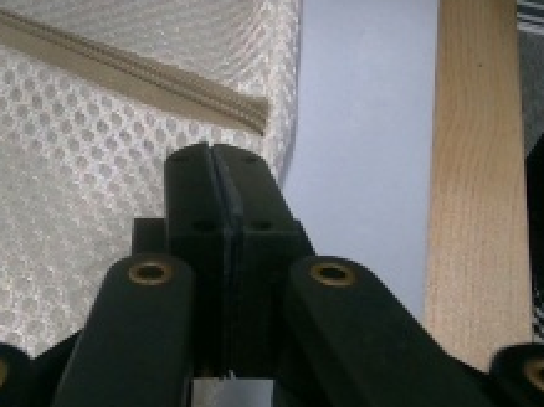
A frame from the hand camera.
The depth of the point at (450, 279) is thirteen centimetres.
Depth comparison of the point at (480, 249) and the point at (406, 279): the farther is the point at (480, 249).
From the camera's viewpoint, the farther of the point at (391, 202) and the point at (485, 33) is the point at (485, 33).
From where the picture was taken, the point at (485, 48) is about eighteen centimetres away.
